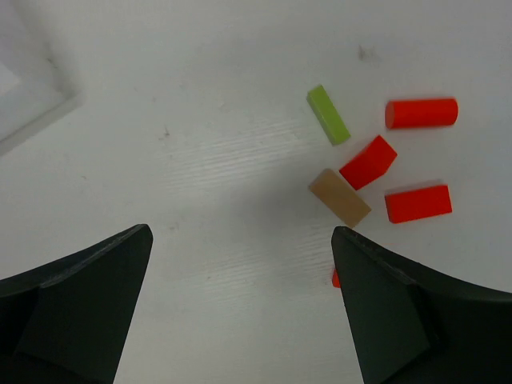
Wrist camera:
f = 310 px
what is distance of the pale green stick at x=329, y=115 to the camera 256 millimeters
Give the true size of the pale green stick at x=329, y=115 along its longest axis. 49 millimeters
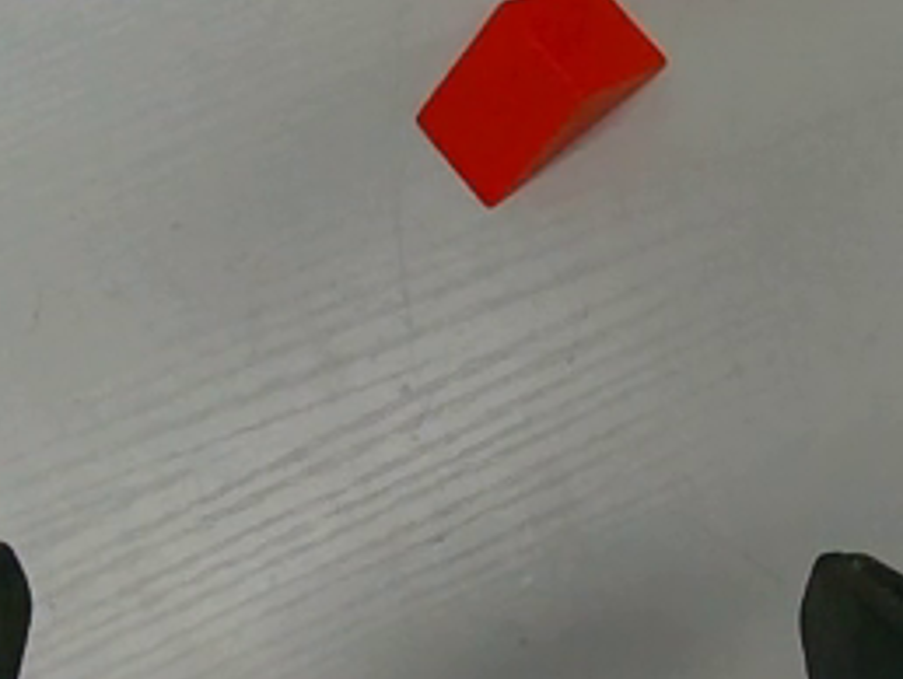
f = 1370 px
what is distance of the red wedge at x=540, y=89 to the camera 260 millimeters
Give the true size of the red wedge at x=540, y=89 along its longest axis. 46 millimeters
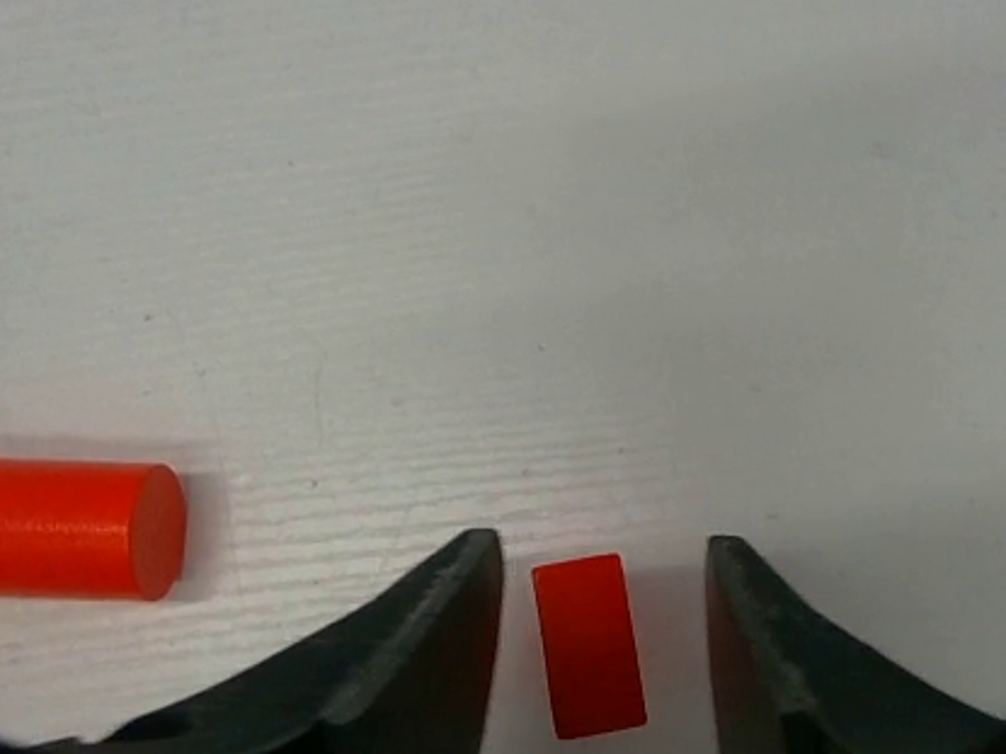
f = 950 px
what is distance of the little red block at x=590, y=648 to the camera 177 millimeters
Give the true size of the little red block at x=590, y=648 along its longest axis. 32 millimeters
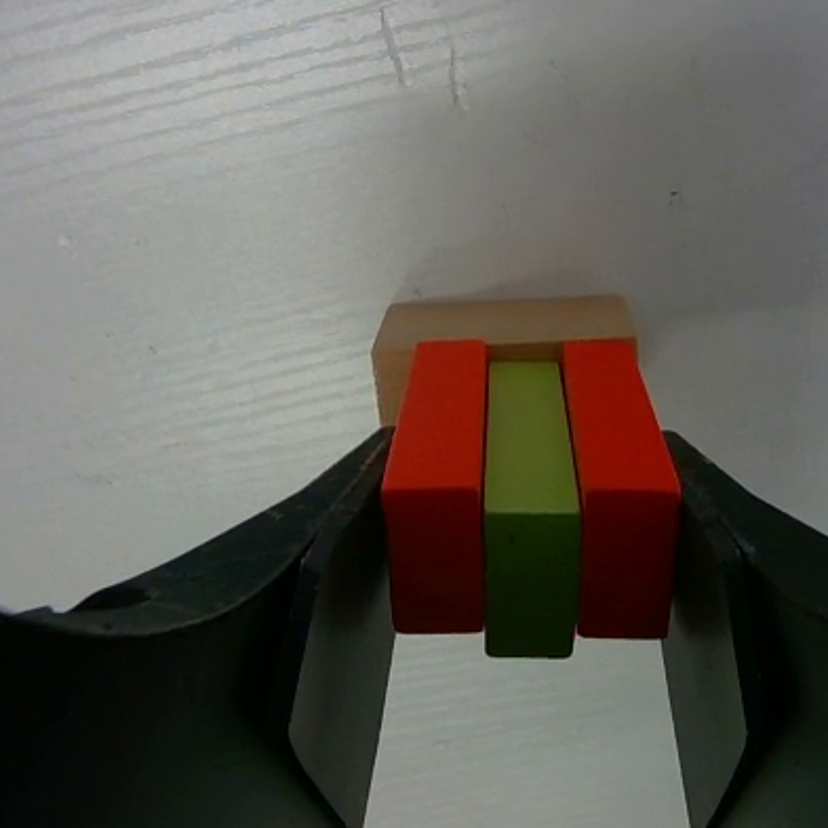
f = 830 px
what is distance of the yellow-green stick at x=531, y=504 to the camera 109 millimeters
